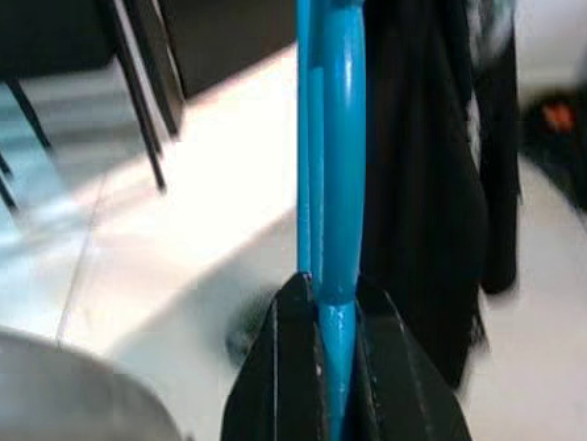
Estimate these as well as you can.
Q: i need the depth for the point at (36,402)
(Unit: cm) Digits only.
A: 34.5
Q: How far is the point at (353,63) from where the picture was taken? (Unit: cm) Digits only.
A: 7.0
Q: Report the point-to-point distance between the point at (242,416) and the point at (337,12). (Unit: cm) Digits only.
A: 5.4
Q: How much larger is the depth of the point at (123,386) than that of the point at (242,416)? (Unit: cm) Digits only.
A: 35.8
